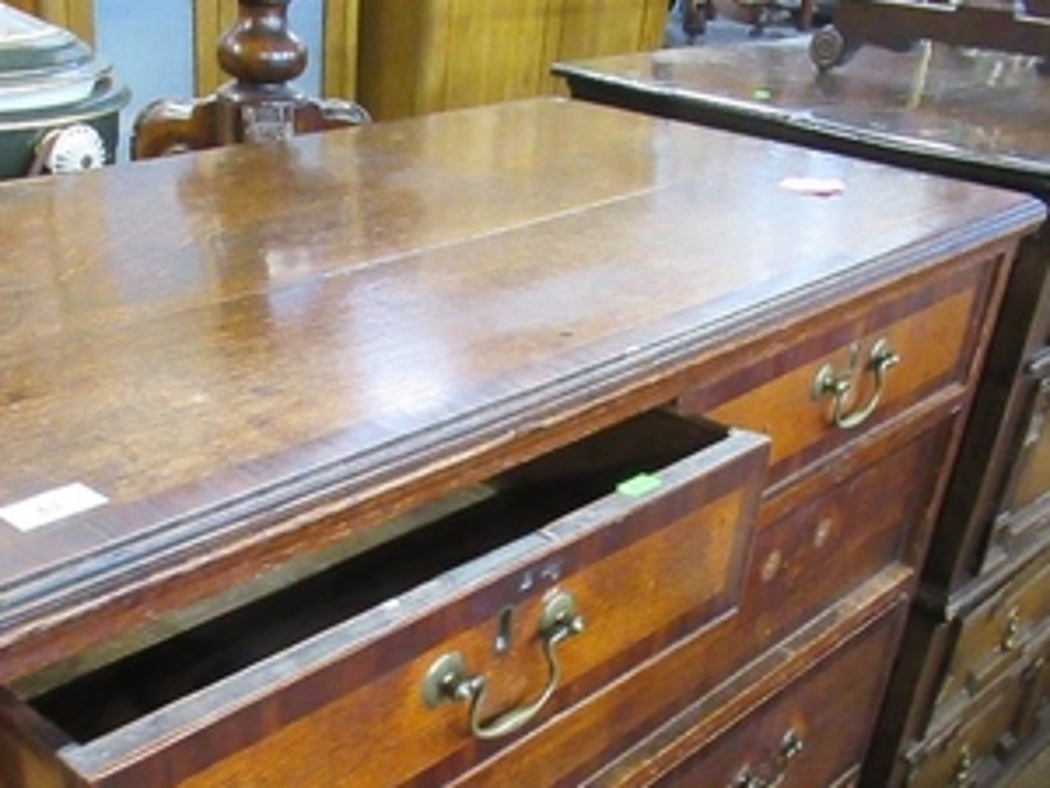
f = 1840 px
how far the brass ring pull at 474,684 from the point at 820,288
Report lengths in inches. 14.4 inches
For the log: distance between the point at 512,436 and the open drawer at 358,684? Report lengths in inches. 6.3 inches
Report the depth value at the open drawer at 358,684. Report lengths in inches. 32.8 inches
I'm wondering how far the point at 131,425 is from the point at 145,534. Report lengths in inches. 3.7 inches
